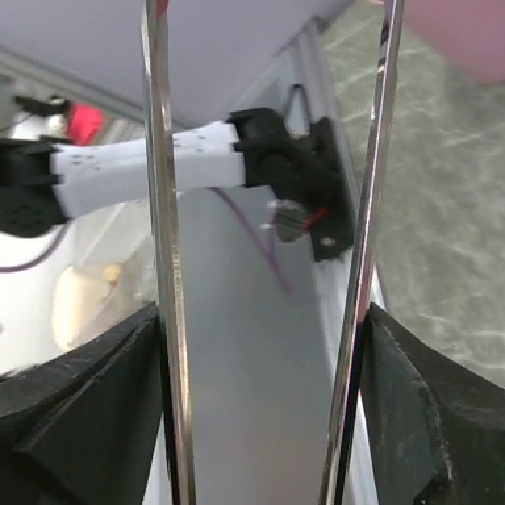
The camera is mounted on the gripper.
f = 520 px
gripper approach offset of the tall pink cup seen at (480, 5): 13.7 inches.
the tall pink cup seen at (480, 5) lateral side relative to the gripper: Right.
